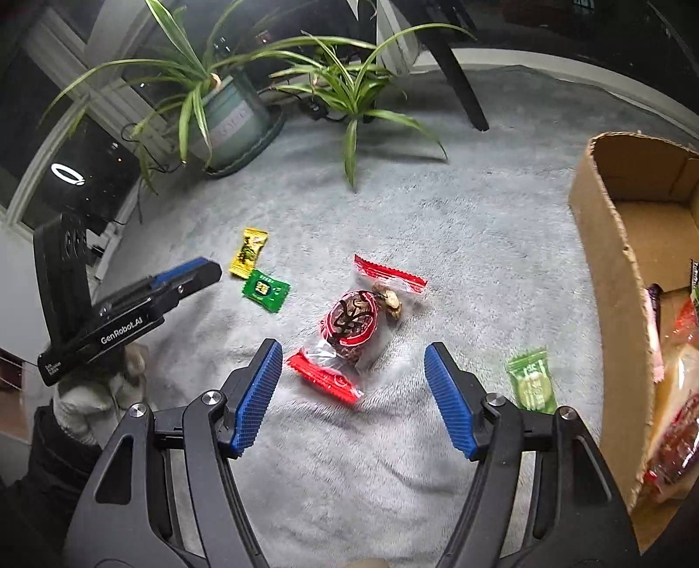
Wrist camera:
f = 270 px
**Question:** Is the green candy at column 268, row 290 narrow enough to be grasped by fingers that can open only to 58 millimeters?
a) No b) Yes
**Answer:** b

**Question:** which way would the yellow packet have to go, left or right, to be in the middle of the frame horizontally?
a) left b) right
**Answer:** b

